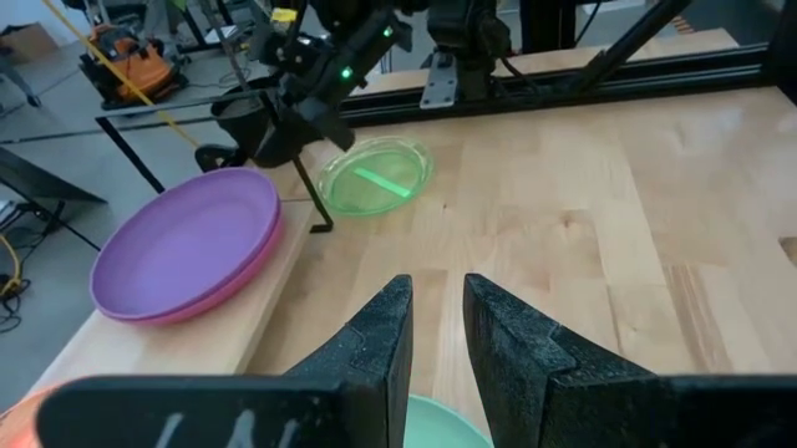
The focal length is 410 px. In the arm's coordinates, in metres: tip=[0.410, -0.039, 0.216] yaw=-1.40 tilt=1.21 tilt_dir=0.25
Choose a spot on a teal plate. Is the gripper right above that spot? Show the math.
Teal plate: pixel (438, 424)
Where the gripper would land: below the image
Offset right in the image ≈ -0.024 m
Offset up in the image ≈ 0.049 m
Image right, in the arm's axes = (cos(yaw), sin(yaw)) = (cos(-1.40), sin(-1.40)) = (0.170, -0.985)
Image up, in the arm's axes = (-sin(yaw), cos(yaw)) = (0.985, 0.170)
Move = offset right · image right + offset up · image up = -0.024 · (0.170, -0.985) + 0.049 · (0.985, 0.170) = (0.044, 0.032) m
Goal = tip + move = (0.410, -0.039) + (0.044, 0.032) = (0.454, -0.007) m
Distance to move = √(0.044² + 0.032²) = 0.054 m
Lined up (within 0.02 m)? 0.054 ≥ 0.02, so no
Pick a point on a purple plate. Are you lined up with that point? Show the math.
Purple plate: pixel (188, 243)
Where the gripper would land: below the image
Offset right in the image ≈ -0.266 m
Offset up in the image ≈ 0.234 m
Image right, in the arm's axes = (cos(yaw), sin(yaw)) = (cos(-1.40), sin(-1.40)) = (0.170, -0.985)
Image up, in the arm's axes = (-sin(yaw), cos(yaw)) = (0.985, 0.170)
Move = offset right · image right + offset up · image up = -0.266 · (0.170, -0.985) + 0.234 · (0.985, 0.170) = (0.185, 0.302) m
Goal = tip + move = (0.410, -0.039) + (0.185, 0.302) = (0.595, 0.263) m
Distance to move = √(0.185² + 0.302²) = 0.354 m
Lined up (within 0.02 m)? 0.354 ≥ 0.02, so no
